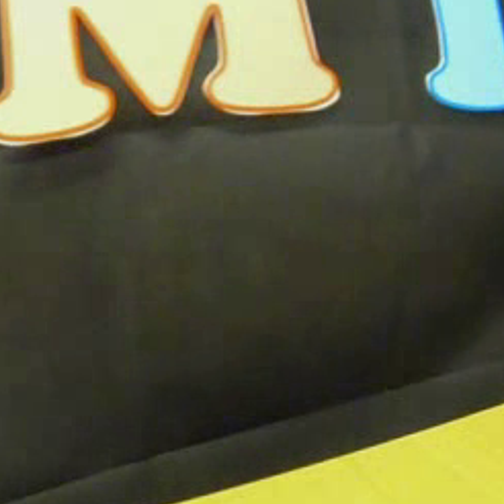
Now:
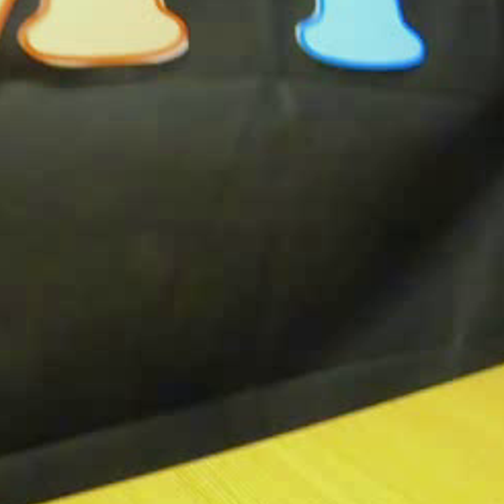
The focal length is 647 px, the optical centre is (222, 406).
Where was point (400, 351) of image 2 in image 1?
out of view
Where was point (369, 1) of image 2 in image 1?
[485, 49]
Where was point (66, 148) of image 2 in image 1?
[246, 187]
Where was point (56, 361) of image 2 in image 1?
[237, 368]
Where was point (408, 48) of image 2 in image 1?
out of view
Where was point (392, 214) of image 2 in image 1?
out of view
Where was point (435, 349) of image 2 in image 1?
out of view
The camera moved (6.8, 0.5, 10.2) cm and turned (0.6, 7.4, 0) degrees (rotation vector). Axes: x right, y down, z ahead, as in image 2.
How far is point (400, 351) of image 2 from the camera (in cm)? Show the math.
Match in image 1: out of view, so can't triangulate
Depth by eye: about 64.2 cm
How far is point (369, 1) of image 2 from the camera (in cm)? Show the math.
Match in image 1: (485, 49)
Lens distortion: too large to triangulate
Depth by eye: about 49.6 cm
